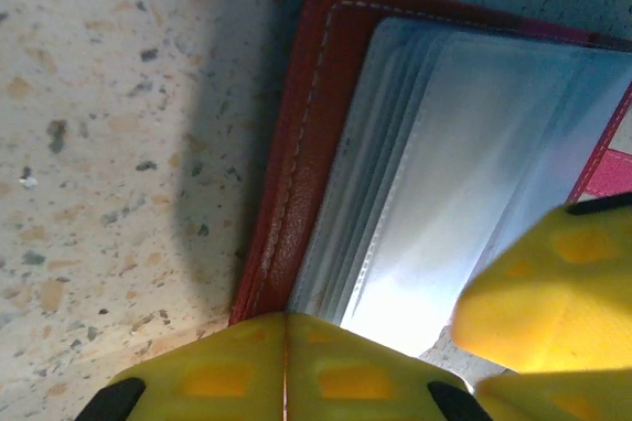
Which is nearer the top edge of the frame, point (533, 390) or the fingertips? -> the fingertips
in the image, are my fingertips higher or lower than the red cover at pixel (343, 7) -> lower
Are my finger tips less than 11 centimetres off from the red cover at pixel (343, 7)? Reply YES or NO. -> YES
